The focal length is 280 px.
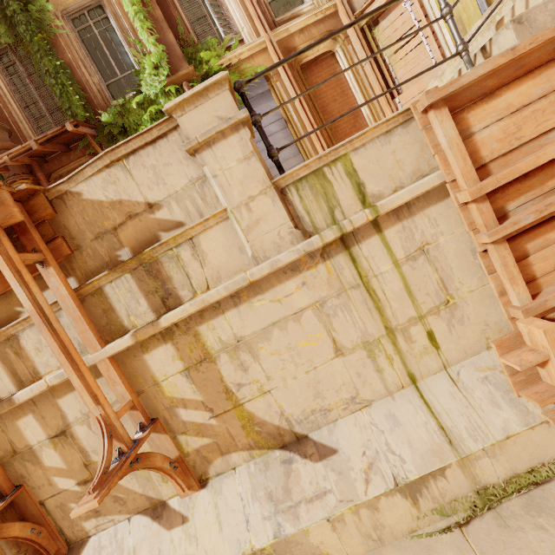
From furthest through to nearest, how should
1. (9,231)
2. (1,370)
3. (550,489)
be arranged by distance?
1. (1,370)
2. (9,231)
3. (550,489)

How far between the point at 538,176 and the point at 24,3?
11.8 metres

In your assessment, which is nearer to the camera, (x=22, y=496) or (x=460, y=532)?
(x=460, y=532)

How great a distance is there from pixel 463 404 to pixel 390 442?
796mm

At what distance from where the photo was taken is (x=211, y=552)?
2.77m

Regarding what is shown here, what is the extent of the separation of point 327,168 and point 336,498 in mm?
3168

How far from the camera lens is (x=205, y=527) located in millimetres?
2877

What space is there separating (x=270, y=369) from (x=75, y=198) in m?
2.66

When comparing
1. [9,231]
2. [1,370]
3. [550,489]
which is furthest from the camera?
[1,370]

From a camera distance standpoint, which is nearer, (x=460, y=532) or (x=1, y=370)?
(x=460, y=532)

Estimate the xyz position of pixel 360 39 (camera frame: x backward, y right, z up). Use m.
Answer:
(-7.56, 2.26, 6.49)

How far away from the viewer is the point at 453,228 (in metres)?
2.71

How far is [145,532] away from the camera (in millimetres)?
3021

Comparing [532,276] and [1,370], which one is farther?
[1,370]

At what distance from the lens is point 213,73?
7480 mm

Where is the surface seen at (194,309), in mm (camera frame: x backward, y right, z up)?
(-2715, -810, -310)

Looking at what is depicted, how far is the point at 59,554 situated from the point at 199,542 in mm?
1799

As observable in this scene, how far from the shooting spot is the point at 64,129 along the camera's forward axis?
6145 mm

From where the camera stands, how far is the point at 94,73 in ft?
25.3

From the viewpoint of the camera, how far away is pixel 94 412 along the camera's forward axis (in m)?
2.47

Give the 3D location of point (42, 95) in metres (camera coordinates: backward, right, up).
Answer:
(-7.83, -6.64, 5.13)

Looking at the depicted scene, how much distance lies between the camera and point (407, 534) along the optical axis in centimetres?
262

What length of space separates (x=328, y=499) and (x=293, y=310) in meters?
1.85
